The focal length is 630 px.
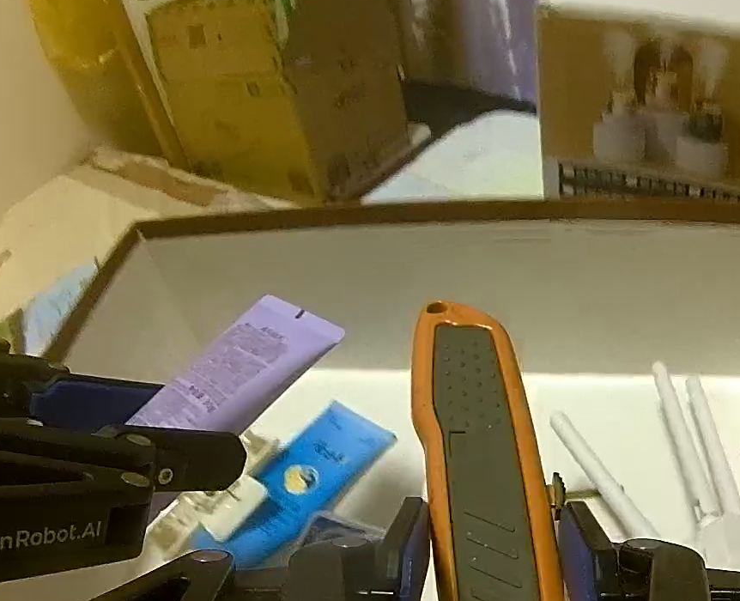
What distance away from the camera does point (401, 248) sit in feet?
0.987

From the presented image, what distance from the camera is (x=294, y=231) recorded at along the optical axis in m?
0.309

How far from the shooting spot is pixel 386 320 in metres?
0.338

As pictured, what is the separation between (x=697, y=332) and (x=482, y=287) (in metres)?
0.111

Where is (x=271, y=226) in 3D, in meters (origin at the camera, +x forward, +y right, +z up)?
(0.311, -0.048, 0.036)

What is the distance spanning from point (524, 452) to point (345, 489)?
7.41 inches

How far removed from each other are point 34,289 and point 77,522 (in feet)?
3.772

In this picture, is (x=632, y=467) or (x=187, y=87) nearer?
(x=632, y=467)

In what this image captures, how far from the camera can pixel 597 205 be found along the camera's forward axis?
0.860 ft

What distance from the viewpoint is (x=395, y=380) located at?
0.362m

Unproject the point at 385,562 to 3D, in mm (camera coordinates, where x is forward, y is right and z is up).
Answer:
(97, 1, -42)

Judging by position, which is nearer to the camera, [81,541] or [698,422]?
[81,541]

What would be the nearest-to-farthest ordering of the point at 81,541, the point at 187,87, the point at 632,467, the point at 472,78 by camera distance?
the point at 81,541, the point at 632,467, the point at 187,87, the point at 472,78

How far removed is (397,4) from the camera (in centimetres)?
165.9

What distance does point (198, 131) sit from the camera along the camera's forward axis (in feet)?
4.001

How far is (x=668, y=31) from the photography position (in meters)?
0.253

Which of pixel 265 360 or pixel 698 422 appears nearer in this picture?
pixel 265 360

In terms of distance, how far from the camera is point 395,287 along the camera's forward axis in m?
0.318

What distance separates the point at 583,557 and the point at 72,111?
1647 mm

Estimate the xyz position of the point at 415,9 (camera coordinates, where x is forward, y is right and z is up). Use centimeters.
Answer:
(163.1, 9.3, 79.8)

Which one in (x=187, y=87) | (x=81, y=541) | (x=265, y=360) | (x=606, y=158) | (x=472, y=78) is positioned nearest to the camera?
(x=81, y=541)

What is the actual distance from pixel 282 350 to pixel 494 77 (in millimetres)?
1556

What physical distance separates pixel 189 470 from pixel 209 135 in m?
1.126
